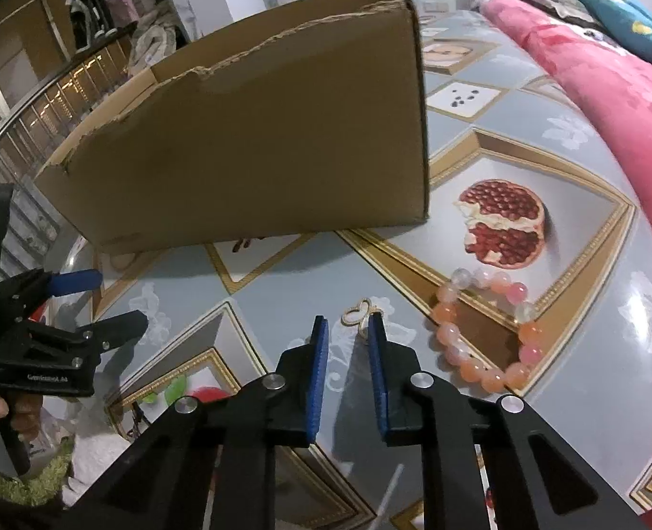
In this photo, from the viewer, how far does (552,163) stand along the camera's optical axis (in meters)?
0.13

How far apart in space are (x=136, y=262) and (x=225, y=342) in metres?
0.13

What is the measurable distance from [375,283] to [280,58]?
10.7 centimetres

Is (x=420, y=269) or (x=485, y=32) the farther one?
(x=485, y=32)

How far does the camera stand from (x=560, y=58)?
20.0cm

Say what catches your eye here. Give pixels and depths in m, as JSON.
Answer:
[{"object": "table", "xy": [556, 178], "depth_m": 0.125}]

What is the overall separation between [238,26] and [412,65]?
0.26 metres

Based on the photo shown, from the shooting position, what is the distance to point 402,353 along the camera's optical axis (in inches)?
3.74

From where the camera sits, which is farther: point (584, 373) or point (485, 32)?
point (485, 32)

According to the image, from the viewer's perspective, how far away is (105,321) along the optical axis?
139 millimetres

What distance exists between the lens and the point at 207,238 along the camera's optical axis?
185 millimetres

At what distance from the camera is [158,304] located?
0.17 meters

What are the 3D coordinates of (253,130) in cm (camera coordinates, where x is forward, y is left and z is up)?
(11.0, 3.1, 5.5)

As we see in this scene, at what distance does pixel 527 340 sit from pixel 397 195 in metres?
0.09

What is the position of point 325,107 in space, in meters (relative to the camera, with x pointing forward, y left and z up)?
(0.098, 0.001, 0.059)

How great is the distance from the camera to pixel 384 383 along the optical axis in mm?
80

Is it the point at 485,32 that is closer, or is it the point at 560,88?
the point at 560,88

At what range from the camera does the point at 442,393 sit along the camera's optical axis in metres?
0.07
